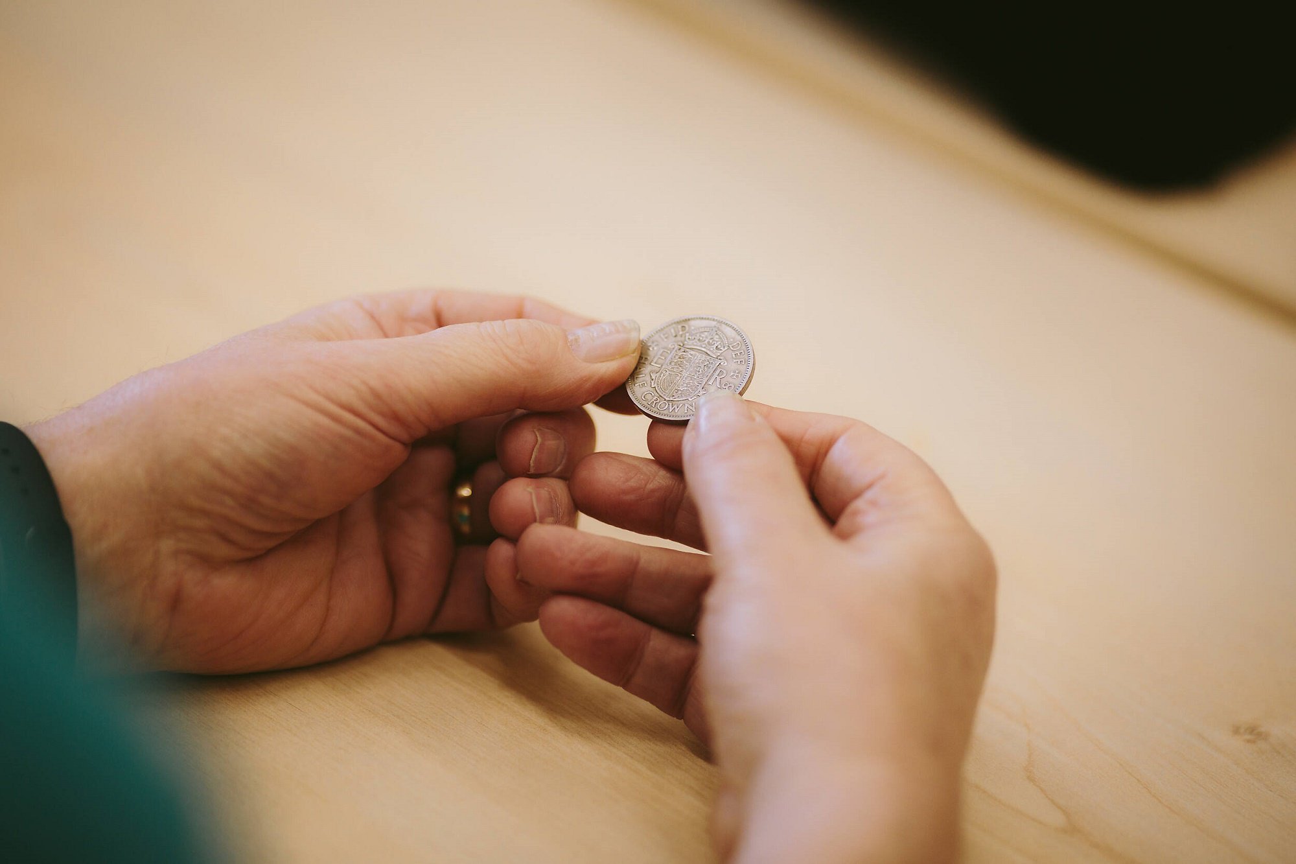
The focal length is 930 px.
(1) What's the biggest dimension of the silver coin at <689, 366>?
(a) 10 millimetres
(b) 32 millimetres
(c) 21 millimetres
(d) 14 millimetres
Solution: b
